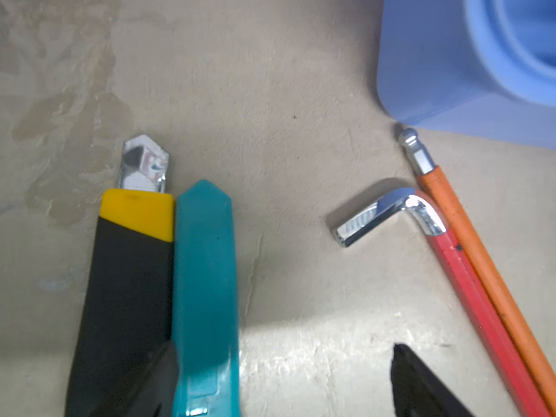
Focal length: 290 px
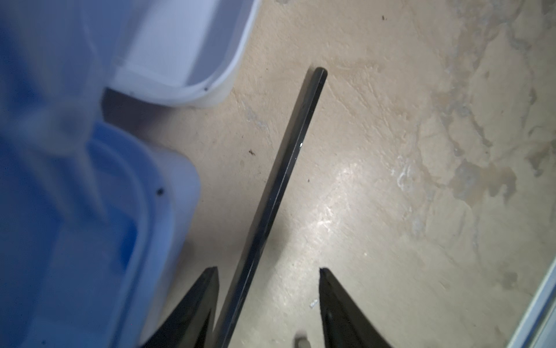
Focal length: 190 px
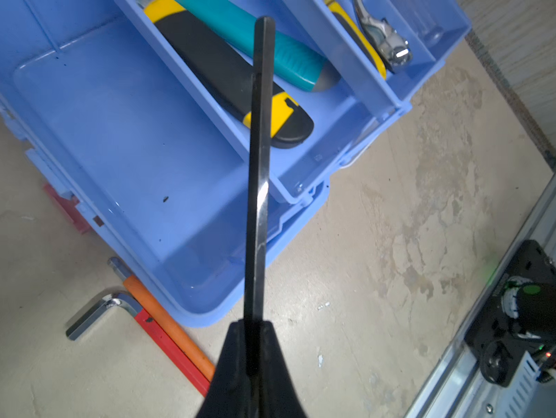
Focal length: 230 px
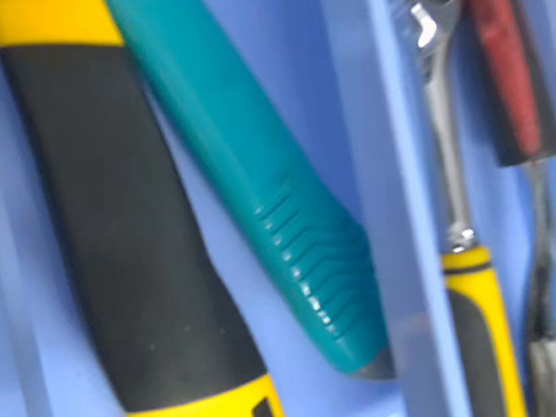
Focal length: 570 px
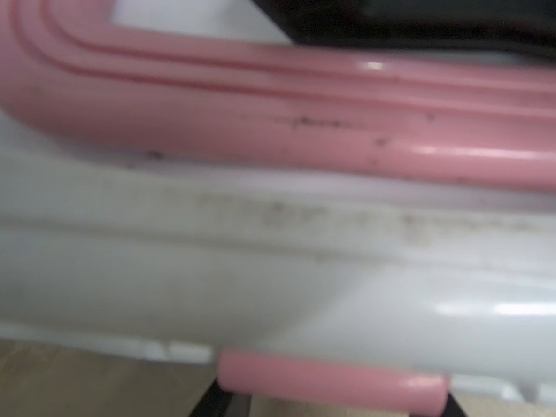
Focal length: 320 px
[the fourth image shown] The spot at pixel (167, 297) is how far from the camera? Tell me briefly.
That's 13.4 centimetres.
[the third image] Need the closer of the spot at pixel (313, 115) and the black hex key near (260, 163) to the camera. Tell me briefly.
Going with the black hex key near (260, 163).
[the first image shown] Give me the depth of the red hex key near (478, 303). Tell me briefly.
14.5 centimetres, roughly.
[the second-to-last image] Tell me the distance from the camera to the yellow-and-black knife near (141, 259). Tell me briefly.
Maybe 13.3 centimetres.
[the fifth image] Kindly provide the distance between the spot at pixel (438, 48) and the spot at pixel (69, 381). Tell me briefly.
18.9 centimetres
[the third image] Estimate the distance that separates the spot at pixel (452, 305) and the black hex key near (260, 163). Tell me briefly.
Best guess: 35.3 centimetres.
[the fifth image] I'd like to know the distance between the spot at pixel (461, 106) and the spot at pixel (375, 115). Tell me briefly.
Roughly 1.4 centimetres in a straight line.
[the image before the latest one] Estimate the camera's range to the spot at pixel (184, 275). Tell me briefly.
13.7 centimetres from the camera.
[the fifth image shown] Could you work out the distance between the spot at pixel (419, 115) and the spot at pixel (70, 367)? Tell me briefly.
I get 18.1 centimetres.
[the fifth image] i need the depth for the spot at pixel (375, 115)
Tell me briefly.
Depth: 4.9 centimetres.
